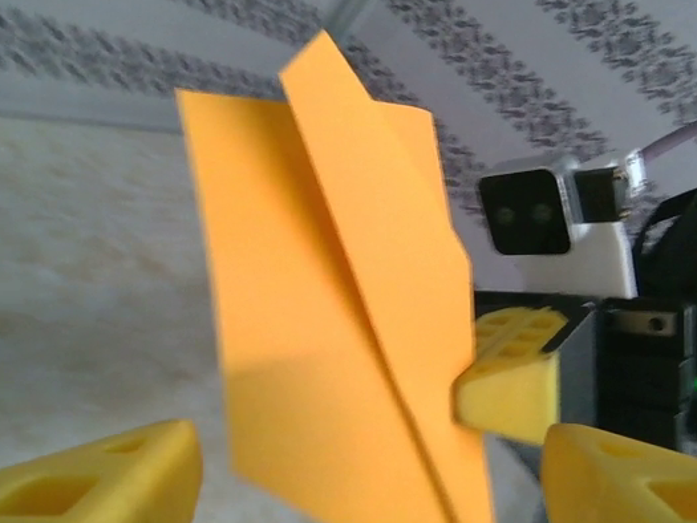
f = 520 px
Input: closest to cam between the point at (619, 159) and the point at (499, 96)?
Output: The point at (619, 159) is nearer.
Input: closest to cam between the point at (39, 479) and the point at (44, 21)?
Output: The point at (39, 479) is nearer.
Input: Distance of the point at (296, 248) from the lens in cm?
Output: I'd say 14.9 cm.
Input: What distance is the point at (389, 142) from the camera at in cm?
Output: That's 15.7 cm.
Input: Can you measure the point at (389, 142) to the point at (39, 479) in cm?
Output: The distance is about 12.0 cm.
Input: Distance from the point at (499, 96) to the point at (619, 159) in cm?
Output: The distance is about 55.4 cm.
